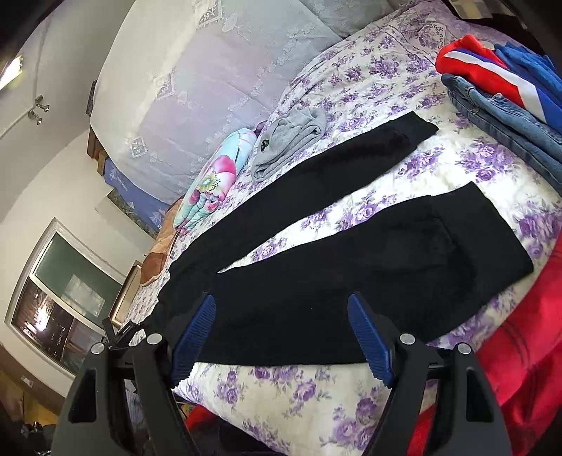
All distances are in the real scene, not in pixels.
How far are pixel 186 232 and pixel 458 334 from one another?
1.040 m

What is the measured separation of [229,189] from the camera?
759 mm

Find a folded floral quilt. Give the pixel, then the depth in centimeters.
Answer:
(210, 186), 71.3 centimeters

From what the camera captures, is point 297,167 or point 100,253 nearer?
point 297,167

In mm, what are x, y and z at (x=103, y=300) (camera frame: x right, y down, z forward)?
(-1973, 671, 1717)

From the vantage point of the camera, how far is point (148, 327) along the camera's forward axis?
0.459m

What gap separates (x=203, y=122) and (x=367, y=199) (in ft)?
3.220

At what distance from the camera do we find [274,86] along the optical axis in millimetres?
711

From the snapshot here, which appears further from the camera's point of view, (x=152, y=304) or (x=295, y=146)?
(x=152, y=304)

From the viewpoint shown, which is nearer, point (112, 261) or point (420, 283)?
point (420, 283)

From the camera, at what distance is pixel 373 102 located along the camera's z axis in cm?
39.3

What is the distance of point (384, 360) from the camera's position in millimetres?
61

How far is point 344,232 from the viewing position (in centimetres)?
22.5

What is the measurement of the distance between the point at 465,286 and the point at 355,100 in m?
0.551

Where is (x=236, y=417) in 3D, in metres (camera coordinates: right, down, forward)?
(-0.051, 0.197, 0.176)

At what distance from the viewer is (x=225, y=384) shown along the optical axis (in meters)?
0.207

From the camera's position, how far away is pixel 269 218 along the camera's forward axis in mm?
383

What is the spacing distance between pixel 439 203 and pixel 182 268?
58.5 centimetres
